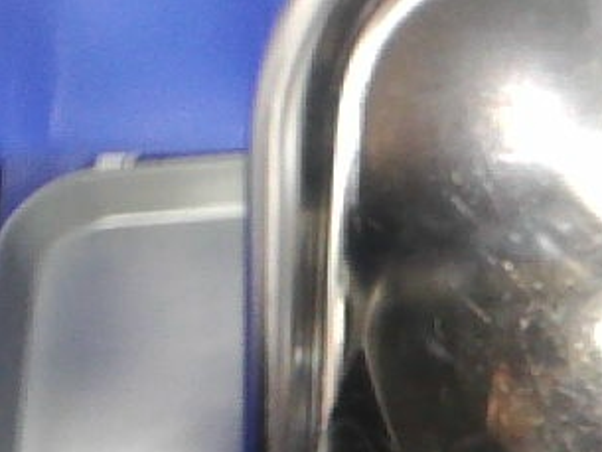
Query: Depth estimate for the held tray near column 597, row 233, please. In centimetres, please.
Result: Approximately 12.1 cm.
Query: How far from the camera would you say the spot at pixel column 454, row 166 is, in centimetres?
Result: About 11.5 cm.
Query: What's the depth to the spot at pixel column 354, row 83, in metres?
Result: Close to 0.113 m.
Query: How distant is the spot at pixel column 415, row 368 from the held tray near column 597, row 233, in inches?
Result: I'd say 1.1 in.
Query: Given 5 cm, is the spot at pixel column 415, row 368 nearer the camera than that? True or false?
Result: false
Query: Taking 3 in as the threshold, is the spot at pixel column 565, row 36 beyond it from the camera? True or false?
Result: true
